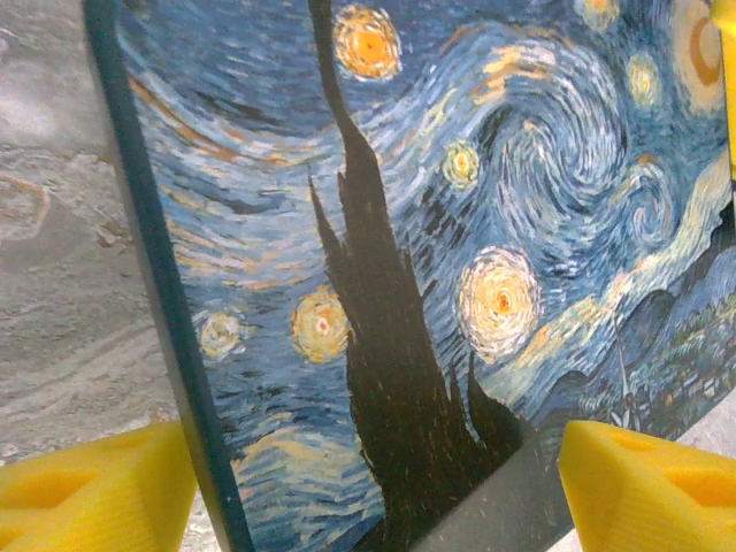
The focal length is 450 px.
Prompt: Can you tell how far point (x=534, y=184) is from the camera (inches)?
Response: It's about 3.9 inches away.

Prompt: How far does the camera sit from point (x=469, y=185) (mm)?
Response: That's 89 millimeters.

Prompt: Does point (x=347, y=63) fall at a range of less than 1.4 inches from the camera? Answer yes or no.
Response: No.

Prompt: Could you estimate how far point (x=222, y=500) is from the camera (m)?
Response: Maybe 0.066 meters.

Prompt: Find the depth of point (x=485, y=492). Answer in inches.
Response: It's roughly 3.7 inches from the lens.

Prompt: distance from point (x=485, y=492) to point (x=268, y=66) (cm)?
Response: Just about 9.0 centimeters.

